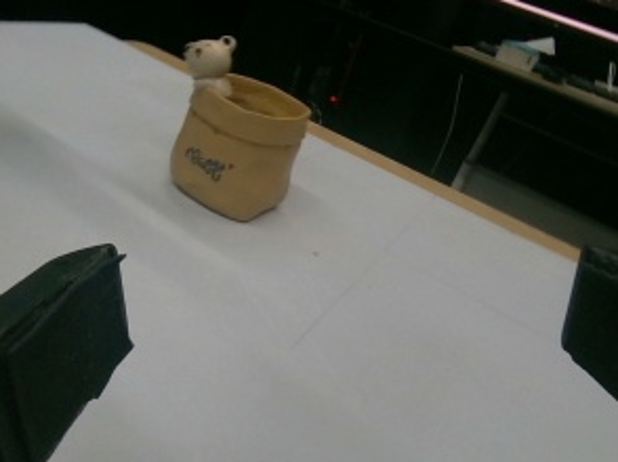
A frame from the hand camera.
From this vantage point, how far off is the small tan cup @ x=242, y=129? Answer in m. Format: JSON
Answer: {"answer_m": 0.278}
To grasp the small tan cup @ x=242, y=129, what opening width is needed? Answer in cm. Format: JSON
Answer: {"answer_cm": 7.4}
